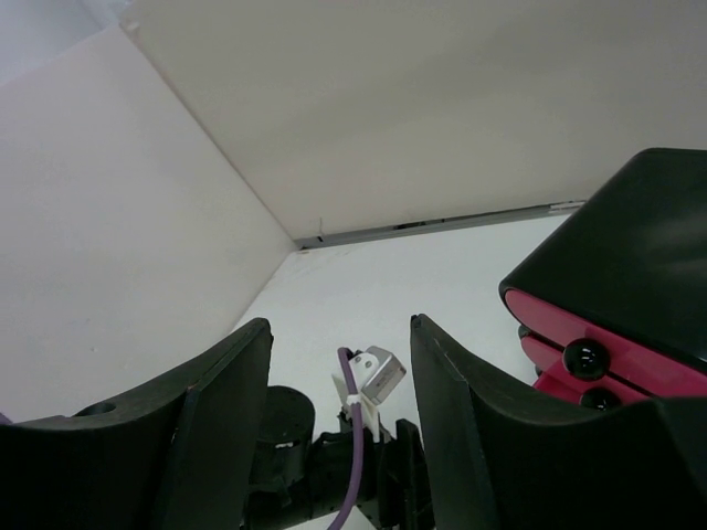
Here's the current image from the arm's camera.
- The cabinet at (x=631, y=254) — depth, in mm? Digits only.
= 314
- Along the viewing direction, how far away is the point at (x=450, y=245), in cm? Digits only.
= 75.3
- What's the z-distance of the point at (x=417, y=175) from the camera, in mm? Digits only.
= 786
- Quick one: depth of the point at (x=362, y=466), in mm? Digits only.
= 351
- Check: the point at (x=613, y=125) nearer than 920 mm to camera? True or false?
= True
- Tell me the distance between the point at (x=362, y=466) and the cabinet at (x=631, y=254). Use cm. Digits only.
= 26.1
